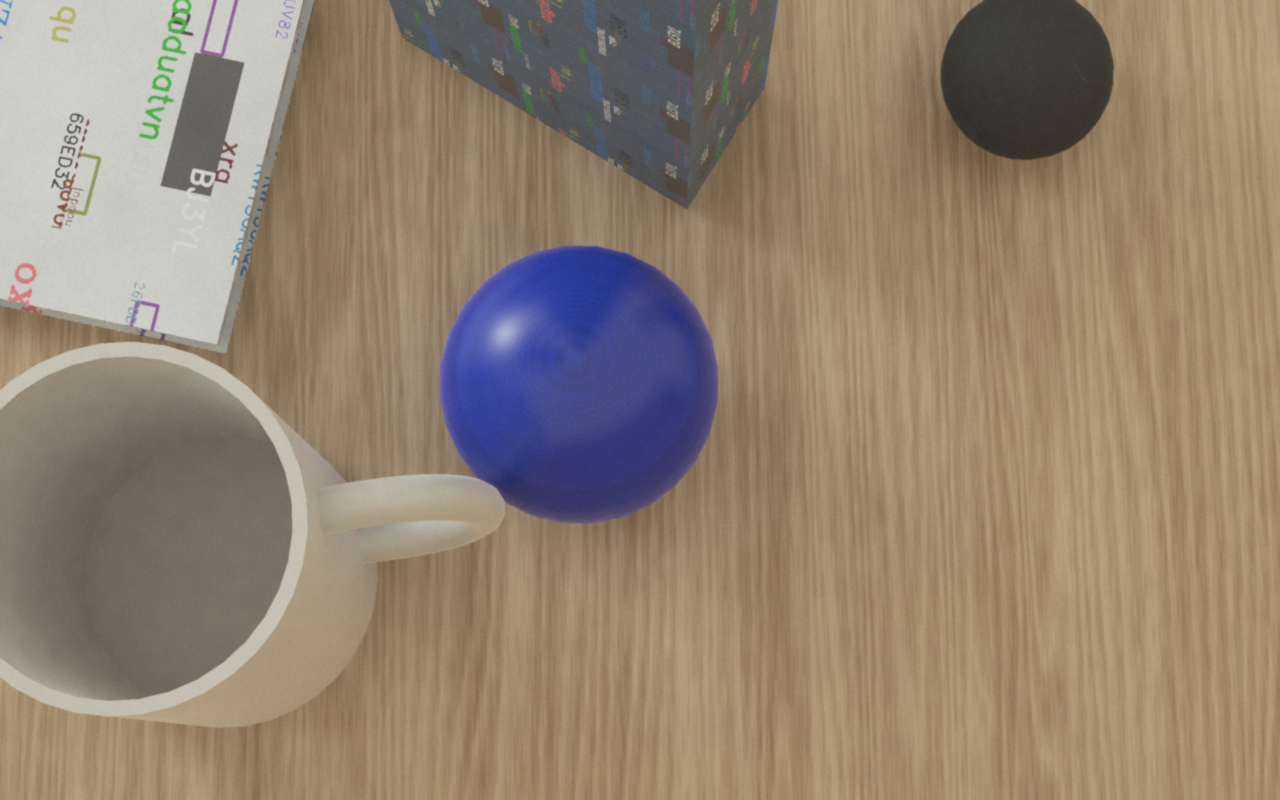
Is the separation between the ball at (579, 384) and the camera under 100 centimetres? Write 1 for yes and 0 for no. 1
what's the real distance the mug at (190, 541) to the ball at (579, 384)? 12.1 centimetres.
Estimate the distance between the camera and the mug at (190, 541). 55.9 centimetres.
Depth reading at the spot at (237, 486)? 56.1 centimetres.
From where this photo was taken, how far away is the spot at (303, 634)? 47.8 centimetres.
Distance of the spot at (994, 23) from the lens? 54.4 centimetres.
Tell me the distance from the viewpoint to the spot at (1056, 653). 55.7 centimetres.
